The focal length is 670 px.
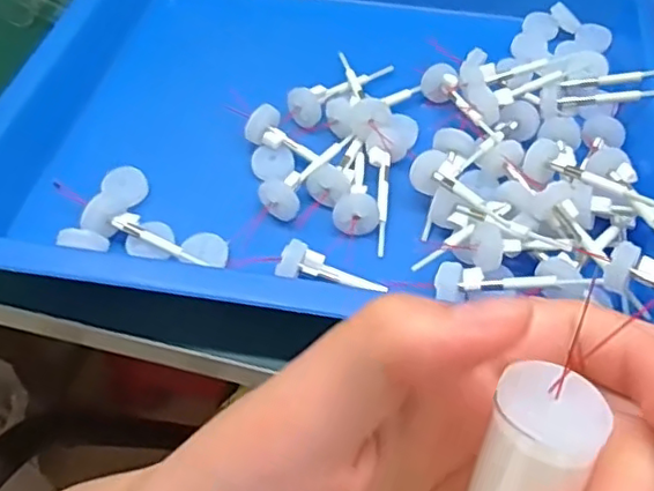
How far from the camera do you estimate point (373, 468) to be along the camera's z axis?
138 mm

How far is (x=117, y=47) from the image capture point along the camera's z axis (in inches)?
15.46

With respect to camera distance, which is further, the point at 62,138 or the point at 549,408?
the point at 62,138

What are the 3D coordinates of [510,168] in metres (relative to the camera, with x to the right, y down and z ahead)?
(0.087, -0.037, 0.312)

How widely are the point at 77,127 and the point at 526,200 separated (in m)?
0.235

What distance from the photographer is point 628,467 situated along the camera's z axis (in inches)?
4.98

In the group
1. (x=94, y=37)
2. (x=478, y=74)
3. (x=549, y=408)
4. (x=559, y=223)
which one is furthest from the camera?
(x=94, y=37)

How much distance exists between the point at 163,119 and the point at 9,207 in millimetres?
114

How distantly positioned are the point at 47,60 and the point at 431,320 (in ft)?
1.008

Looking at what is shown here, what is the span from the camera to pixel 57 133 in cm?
35.2

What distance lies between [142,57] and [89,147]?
7.4 centimetres

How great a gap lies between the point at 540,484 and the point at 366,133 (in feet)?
0.749

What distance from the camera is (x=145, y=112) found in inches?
15.75

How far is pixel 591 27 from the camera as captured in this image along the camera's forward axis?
1.265 ft

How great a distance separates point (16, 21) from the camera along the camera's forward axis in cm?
41.3

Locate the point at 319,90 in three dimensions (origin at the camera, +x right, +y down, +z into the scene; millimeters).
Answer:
(-4, -82, 349)

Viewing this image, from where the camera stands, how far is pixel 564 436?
0.123 metres

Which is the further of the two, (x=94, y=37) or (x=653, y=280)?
(x=94, y=37)

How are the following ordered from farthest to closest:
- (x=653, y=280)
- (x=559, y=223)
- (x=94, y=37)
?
(x=94, y=37) → (x=559, y=223) → (x=653, y=280)

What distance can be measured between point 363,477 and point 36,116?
280 mm

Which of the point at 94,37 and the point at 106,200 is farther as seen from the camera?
the point at 94,37

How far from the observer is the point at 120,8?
1.307 ft

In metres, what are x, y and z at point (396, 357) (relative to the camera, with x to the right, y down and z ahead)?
(0.012, 0.019, 0.119)
